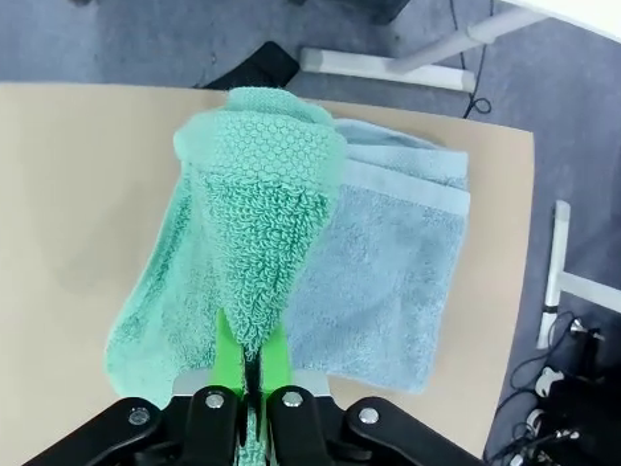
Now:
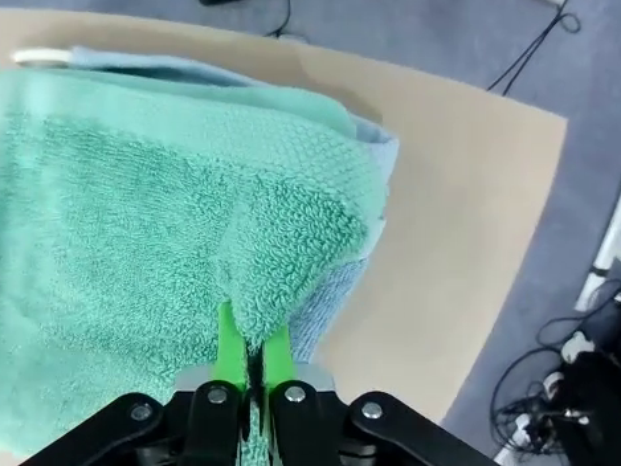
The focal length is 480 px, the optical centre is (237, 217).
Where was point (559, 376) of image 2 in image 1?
[539, 412]
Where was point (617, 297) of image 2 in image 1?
[572, 327]
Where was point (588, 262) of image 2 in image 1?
[540, 303]
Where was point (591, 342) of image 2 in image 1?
[559, 372]
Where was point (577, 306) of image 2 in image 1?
[539, 345]
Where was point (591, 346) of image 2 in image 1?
[560, 375]
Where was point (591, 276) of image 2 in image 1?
[544, 315]
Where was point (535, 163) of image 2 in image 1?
[522, 161]
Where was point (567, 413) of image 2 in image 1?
[558, 435]
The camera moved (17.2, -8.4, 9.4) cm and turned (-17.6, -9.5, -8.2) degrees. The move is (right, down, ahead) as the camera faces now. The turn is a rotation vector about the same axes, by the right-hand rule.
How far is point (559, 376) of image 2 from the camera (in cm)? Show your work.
Match in image 1: (539, 412)
Lens distortion: too large to triangulate
Depth ≈ 124.1 cm
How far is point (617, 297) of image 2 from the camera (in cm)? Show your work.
Match in image 1: (572, 327)
Lens distortion: too large to triangulate
Depth ≈ 114.1 cm
